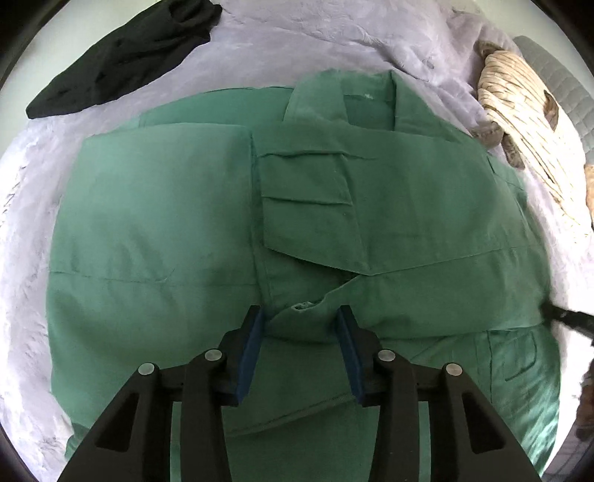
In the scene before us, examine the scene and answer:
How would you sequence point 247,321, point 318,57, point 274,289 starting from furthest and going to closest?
point 318,57
point 274,289
point 247,321

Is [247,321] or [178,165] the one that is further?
[178,165]

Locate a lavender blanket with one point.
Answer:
(297, 44)

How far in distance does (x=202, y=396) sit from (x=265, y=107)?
0.213 metres

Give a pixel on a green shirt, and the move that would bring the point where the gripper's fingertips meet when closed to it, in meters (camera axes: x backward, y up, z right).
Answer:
(167, 222), offset (0.004, 0.053, -0.083)

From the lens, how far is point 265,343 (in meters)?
0.112

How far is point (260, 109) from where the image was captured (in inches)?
6.85

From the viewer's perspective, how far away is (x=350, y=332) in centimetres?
8.9

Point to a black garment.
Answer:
[126,52]

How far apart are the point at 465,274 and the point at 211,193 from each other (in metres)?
0.198

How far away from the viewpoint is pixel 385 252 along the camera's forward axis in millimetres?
138

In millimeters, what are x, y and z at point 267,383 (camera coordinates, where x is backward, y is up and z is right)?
(-105, -69, -17)

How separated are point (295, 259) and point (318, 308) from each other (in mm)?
34

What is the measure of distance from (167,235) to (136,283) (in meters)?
0.036

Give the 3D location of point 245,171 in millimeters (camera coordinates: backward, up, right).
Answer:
(-148, 56, -37)

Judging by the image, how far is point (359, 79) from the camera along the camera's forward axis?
20.9 cm

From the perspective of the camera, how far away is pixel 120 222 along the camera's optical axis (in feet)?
0.396

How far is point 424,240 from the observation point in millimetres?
147

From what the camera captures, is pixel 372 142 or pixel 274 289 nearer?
pixel 274 289

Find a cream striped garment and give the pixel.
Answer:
(527,122)

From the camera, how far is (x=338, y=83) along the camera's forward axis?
200 millimetres
